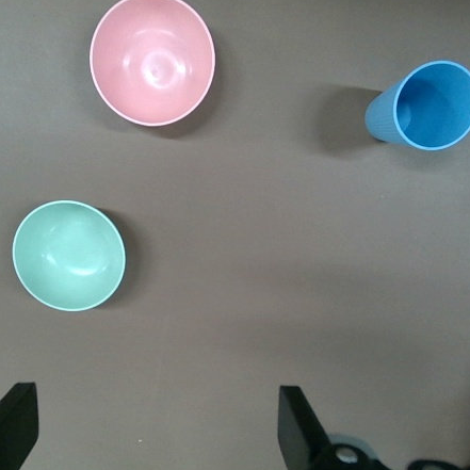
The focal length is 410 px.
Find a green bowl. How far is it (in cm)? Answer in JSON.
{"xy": [69, 248], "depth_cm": 53.4}
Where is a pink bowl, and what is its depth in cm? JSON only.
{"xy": [151, 53], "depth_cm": 47.6}
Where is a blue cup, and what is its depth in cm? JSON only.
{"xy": [428, 110], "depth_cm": 46.0}
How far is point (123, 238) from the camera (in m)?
0.54
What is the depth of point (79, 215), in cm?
51.2
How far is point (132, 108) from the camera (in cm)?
47.2
